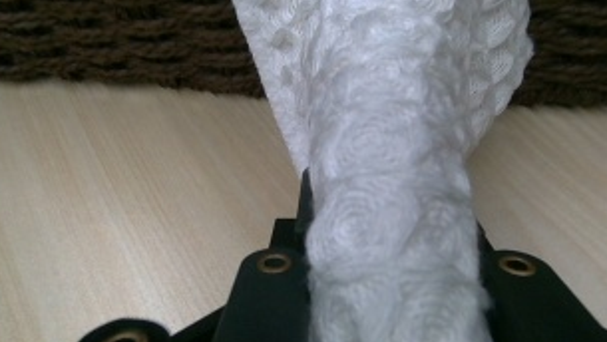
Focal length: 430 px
point 108,168 observed depth (meters) = 0.18
the white knitted cloth near 389,112 depth (meters) = 0.07
point 58,273 depth value (meters) = 0.16
the wicker basket near 64,4 z-depth (meters) = 0.15
estimated depth of point 287,255 (meters) = 0.08
camera range to point 570,313 (meters) = 0.06
sensor-to-point 404,28 distance (meters) = 0.08
